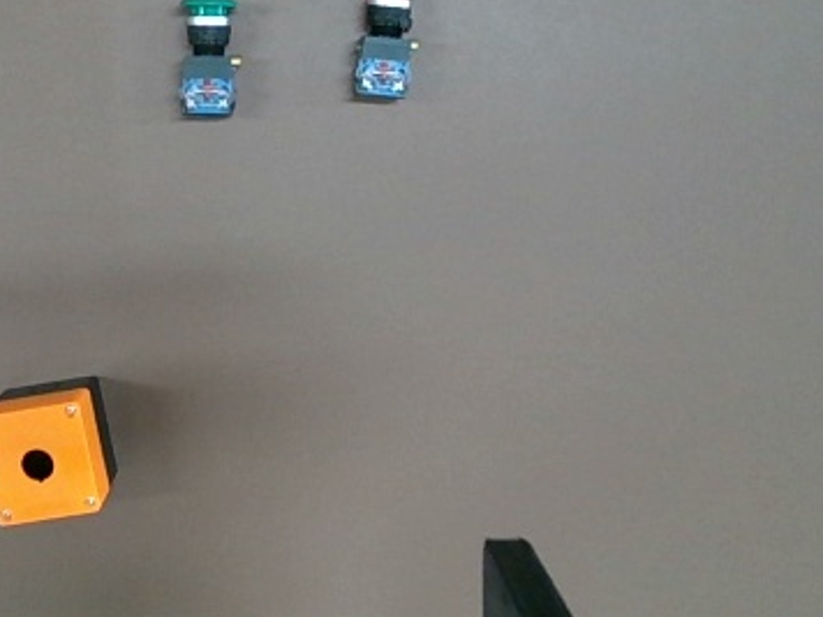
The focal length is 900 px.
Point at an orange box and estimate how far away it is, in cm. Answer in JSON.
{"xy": [47, 449], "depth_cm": 59.4}
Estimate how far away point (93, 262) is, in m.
0.644
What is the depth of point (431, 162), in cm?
63.1
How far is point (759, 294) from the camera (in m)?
0.640
